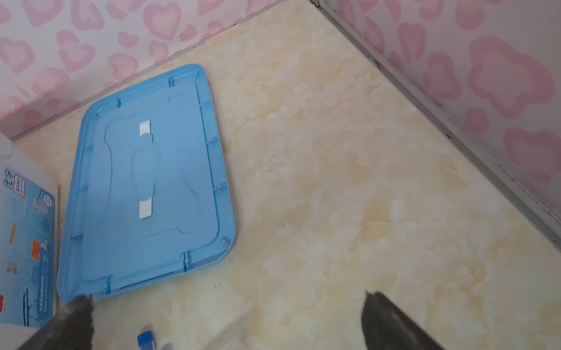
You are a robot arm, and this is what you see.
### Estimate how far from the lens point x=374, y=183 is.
14.4 inches

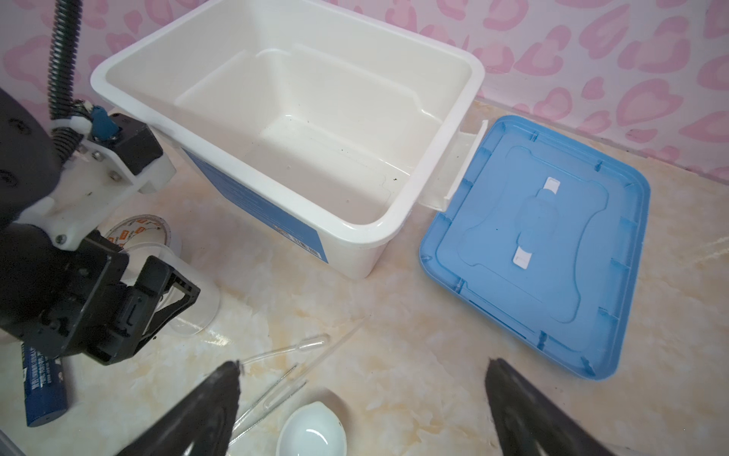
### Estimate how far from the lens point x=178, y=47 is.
11.0 inches

